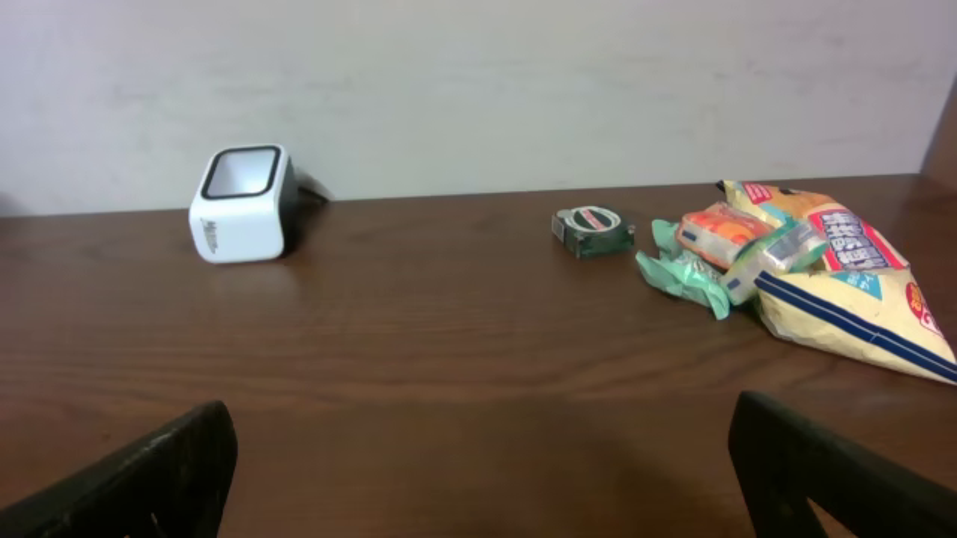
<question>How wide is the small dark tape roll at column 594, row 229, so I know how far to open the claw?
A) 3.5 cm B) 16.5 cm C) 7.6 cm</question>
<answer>C</answer>
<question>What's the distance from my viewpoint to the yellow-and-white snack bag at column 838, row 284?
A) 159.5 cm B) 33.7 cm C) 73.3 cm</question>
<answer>B</answer>
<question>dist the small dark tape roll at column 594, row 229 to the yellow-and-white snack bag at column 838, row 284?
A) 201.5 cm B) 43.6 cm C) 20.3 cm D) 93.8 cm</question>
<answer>C</answer>
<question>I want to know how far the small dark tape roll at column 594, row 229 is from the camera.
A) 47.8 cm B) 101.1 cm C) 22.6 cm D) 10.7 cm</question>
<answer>A</answer>
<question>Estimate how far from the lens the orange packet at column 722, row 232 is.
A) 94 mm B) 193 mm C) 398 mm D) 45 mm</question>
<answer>C</answer>
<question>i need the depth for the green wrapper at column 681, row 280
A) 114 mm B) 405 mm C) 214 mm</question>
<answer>B</answer>
